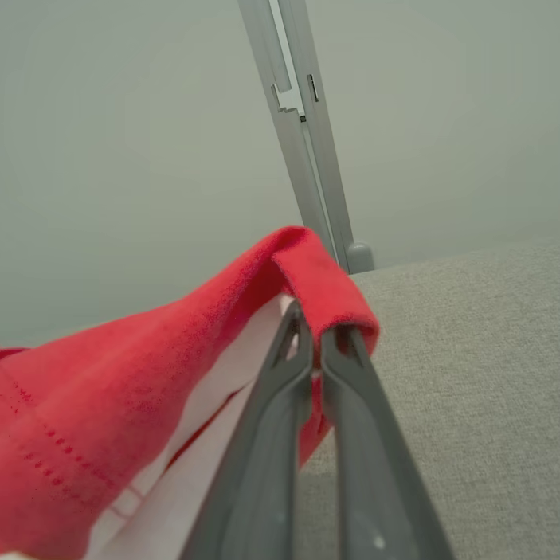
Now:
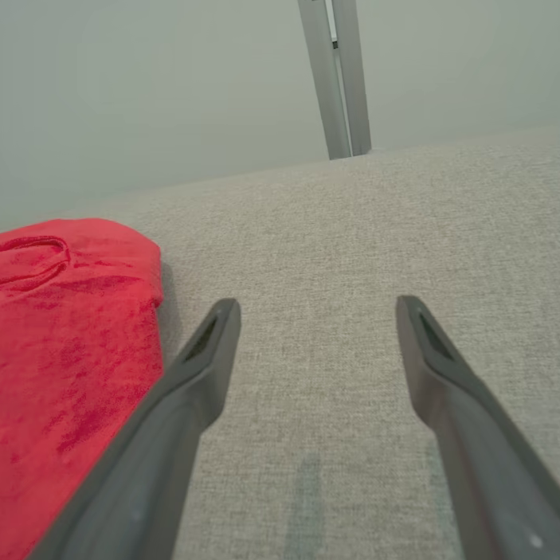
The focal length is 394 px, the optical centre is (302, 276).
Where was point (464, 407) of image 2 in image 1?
on the gripper
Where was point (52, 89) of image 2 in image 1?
[26, 202]
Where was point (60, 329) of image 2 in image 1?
out of view
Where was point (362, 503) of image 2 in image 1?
out of view
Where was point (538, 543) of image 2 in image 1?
on the gripper
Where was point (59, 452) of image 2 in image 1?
out of view
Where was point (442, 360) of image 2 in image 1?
on the gripper
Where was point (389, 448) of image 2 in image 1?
out of view
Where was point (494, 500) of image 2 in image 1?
on the gripper
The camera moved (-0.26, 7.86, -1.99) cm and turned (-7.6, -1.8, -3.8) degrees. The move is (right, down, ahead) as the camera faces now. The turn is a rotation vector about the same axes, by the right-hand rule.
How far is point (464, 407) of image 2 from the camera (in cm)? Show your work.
In image 1: it moves with the camera, so can't triangulate
Estimated depth ≈ 7.5 cm
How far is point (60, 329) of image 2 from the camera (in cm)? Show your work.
In image 1: out of view, so can't triangulate
Estimated depth ≈ 17.5 cm
